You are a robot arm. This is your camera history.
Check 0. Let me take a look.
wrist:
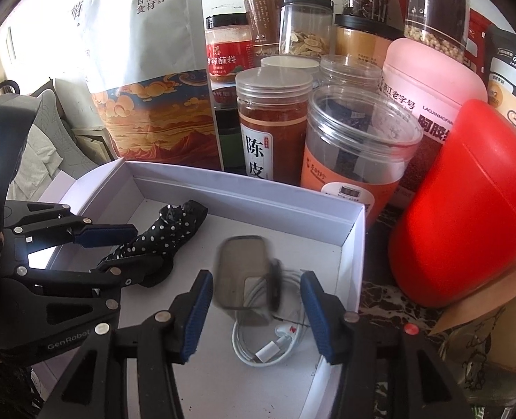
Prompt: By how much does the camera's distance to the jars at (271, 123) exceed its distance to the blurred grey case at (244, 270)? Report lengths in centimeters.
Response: That's about 2.9 cm.

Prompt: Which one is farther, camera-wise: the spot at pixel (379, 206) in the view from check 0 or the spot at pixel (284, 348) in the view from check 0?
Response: The spot at pixel (379, 206) in the view from check 0.

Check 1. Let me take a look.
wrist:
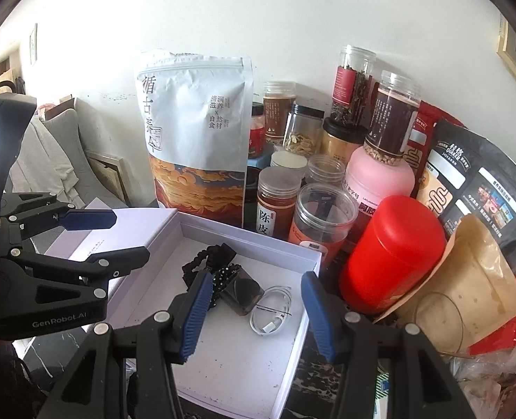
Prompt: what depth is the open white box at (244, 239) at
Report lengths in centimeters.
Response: I'd say 30.7 cm.

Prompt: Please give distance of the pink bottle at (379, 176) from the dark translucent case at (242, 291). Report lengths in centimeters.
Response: ~22.7 cm

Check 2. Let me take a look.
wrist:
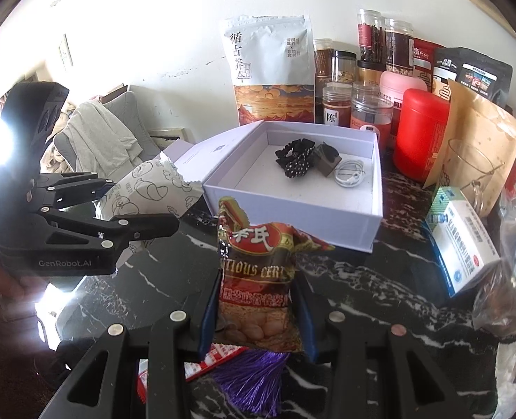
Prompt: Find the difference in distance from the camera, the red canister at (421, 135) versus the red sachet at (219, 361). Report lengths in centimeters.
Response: Depth difference is 9.4 cm.

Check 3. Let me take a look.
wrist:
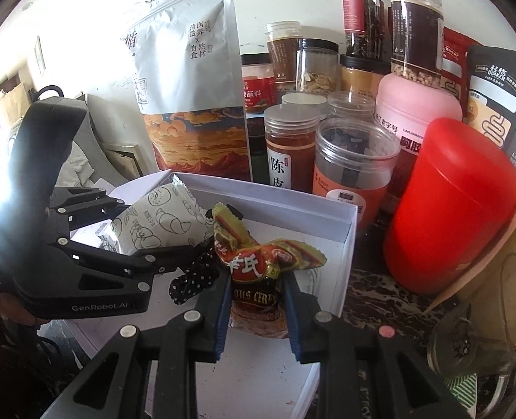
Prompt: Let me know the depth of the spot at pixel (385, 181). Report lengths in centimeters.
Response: I'd say 17.3 cm.

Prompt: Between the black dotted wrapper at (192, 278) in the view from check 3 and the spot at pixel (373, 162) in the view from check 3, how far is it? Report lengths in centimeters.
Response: My estimate is 18.7 cm.

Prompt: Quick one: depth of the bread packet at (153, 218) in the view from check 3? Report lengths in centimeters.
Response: I'd say 15.1 cm.

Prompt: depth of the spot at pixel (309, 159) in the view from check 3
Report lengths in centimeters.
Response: It's roughly 21.8 cm from the lens.

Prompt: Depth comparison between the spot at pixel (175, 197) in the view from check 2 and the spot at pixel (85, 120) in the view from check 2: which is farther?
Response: I'd go with the spot at pixel (85, 120) in the view from check 2.

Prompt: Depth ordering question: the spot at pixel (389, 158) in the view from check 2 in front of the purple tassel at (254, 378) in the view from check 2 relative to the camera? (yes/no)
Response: no

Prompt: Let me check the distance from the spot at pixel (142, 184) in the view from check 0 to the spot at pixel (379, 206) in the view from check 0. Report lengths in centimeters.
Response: That's roughly 22.7 cm.

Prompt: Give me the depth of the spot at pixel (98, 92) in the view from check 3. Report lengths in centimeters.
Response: The camera is 62.8 cm from the spot at pixel (98, 92) in the view from check 3.

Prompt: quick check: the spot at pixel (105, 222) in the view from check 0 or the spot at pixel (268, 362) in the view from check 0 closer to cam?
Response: Should be the spot at pixel (268, 362) in the view from check 0.

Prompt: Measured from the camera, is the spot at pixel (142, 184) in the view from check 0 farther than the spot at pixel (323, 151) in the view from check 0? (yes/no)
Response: yes

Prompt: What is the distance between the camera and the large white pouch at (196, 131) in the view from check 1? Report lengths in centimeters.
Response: Looks like 24.2 cm.

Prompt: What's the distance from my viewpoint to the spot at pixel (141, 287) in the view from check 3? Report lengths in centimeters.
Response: 10.0 cm.

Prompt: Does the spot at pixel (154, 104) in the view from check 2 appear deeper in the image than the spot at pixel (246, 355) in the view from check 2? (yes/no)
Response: yes

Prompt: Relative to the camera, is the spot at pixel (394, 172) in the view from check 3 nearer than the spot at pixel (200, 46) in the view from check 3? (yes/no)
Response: no

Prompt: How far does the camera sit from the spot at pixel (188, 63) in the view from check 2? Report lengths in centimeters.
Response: About 65.1 cm.

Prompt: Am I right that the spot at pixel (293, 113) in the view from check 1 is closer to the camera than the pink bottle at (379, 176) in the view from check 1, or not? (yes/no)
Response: no

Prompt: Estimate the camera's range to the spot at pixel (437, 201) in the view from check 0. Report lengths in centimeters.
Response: Depth: 10.2 cm.

